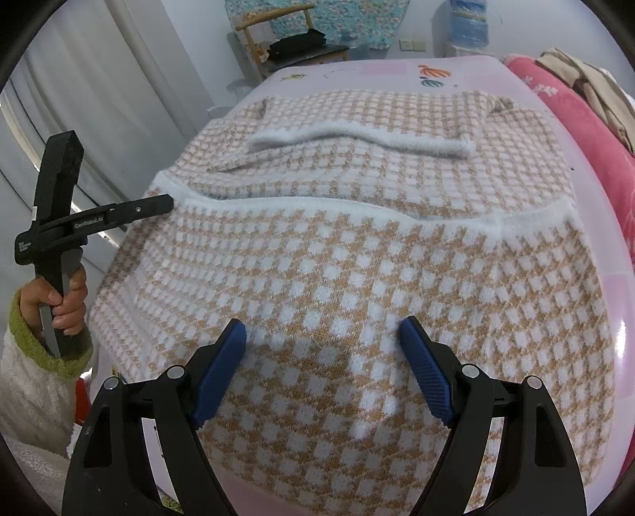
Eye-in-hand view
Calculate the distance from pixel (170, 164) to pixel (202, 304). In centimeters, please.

approximately 139.2 cm

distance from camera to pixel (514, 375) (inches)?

approximately 3.2 in

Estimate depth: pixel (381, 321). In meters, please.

approximately 0.110 m

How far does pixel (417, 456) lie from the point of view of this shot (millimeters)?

approximately 77 mm

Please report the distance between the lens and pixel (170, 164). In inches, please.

approximately 43.8 in

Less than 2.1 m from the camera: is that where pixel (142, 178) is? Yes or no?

yes

